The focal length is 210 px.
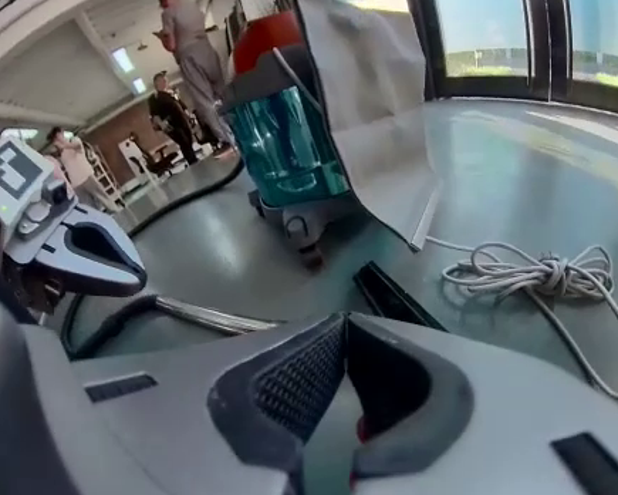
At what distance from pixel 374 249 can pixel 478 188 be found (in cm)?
30.6

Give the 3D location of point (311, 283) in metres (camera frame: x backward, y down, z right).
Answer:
(-0.410, 0.068, 0.005)

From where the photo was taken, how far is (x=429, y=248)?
354 mm

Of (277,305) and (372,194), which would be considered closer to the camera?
(372,194)

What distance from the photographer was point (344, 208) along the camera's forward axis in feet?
1.392

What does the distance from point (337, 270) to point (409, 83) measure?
1.229ft

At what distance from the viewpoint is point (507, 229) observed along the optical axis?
0.296 m

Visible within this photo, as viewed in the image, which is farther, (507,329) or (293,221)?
(293,221)

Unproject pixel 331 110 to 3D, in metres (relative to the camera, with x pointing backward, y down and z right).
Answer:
(-0.231, -0.169, 0.024)

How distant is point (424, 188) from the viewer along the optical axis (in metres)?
0.357

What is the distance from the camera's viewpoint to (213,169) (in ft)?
4.824

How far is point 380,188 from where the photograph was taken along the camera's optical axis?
29.5cm

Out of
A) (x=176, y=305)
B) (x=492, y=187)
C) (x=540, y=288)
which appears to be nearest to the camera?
(x=540, y=288)

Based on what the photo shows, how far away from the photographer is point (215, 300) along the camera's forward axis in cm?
47.3

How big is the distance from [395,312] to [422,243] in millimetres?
106

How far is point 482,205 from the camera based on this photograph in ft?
1.181

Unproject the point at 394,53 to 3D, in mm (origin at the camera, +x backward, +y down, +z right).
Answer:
(-238, -309, 127)

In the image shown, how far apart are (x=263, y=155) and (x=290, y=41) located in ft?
0.669

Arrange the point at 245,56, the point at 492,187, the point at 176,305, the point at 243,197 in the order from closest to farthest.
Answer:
the point at 245,56
the point at 492,187
the point at 176,305
the point at 243,197

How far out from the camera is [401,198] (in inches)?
12.12

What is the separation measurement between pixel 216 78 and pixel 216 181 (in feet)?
3.784

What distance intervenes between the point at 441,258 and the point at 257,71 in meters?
0.436

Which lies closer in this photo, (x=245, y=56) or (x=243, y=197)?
(x=245, y=56)
